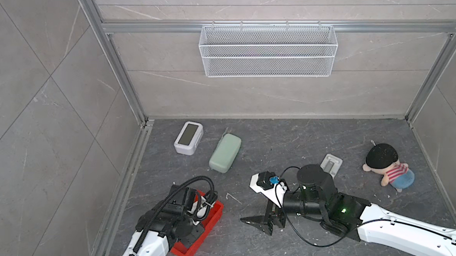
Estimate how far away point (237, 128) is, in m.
1.200
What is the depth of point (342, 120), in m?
1.231
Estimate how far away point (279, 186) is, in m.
0.614
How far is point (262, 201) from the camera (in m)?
0.977
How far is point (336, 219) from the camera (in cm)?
57.3
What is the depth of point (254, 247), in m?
0.878
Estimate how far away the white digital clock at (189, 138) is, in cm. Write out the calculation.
Edge pixels: (181, 154), (197, 121)
Actual size ≈ 14.7 cm
Size in pixels = √((197 − 181)² + (154 − 121)²) = 37 px
Focal length ≈ 280 px
Distance from the camera = focal length × actual size / size in pixels = 280 × 14.7 / 37 = 111.2 cm
